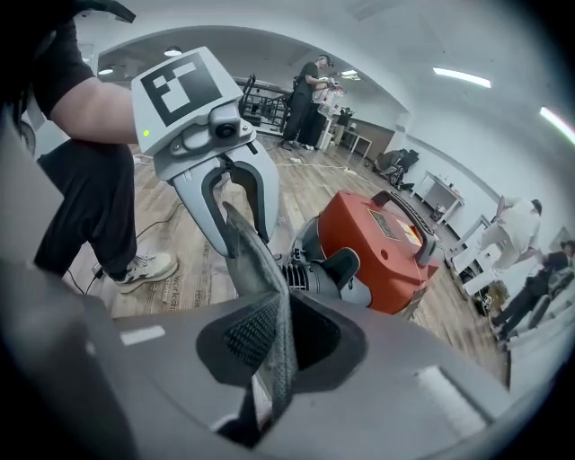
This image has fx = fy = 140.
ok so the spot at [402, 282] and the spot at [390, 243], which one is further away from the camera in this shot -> the spot at [390, 243]
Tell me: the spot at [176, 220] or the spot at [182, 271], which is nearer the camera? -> the spot at [182, 271]
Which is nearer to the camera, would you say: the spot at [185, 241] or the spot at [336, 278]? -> the spot at [336, 278]
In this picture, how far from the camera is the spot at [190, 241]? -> 52.7 centimeters
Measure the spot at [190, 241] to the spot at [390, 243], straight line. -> 67.9 centimeters
